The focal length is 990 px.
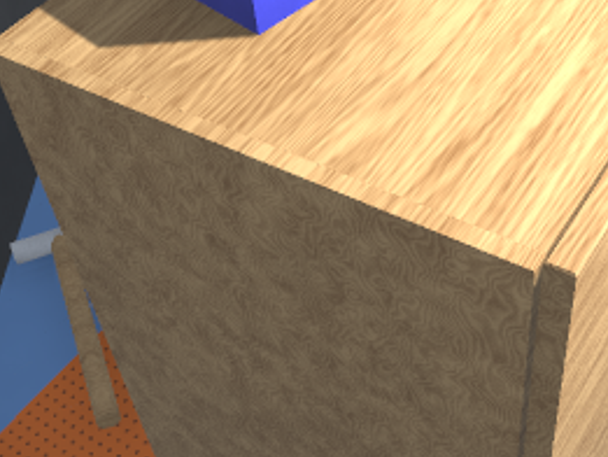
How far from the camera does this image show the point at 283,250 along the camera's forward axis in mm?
479

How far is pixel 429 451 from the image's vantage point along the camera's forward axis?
528 millimetres

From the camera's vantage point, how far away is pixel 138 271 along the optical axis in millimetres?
593

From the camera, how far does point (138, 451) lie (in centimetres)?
98.7

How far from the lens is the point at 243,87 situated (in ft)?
1.561

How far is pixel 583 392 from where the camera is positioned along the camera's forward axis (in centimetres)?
48.5
